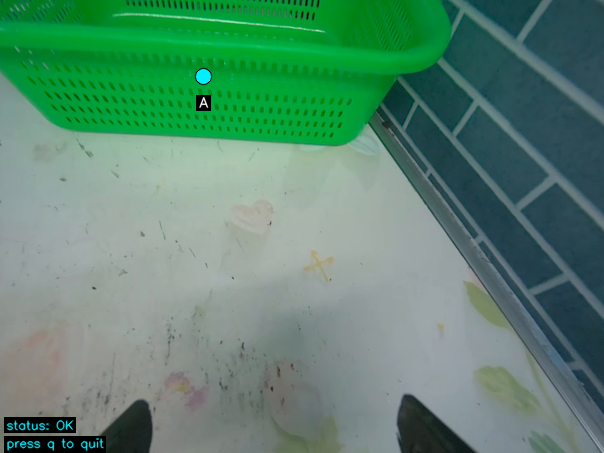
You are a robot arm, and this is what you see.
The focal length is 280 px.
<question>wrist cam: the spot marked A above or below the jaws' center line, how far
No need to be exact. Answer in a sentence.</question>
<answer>Looking through the wrist camera, the vertical separation between the gripper's forward line and the spot marked A is 104 mm up.</answer>
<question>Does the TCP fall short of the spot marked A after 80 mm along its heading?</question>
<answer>yep</answer>
